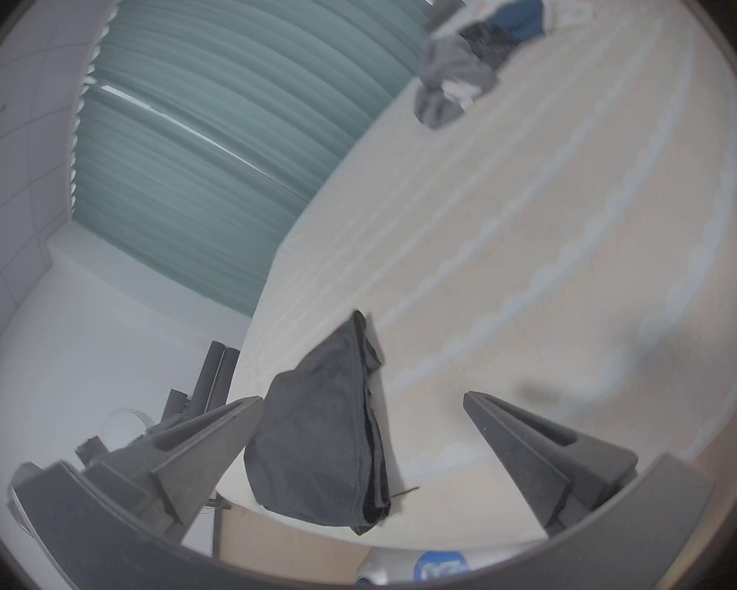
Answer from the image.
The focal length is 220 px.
[INFO] the spot at column 514, row 400 distance from viewpoint: 4.6 in
[INFO] the spot at column 431, row 180 camera distance: 11.6 in
[INFO] depth to the spot at column 508, row 315: 5.7 in
[INFO] distance camera to the spot at column 546, row 293: 5.0 in
[INFO] true distance the spot at column 508, row 315 to the spot at column 514, row 400: 2.3 in
[INFO] measured depth of the spot at column 165, row 268: 71.7 in
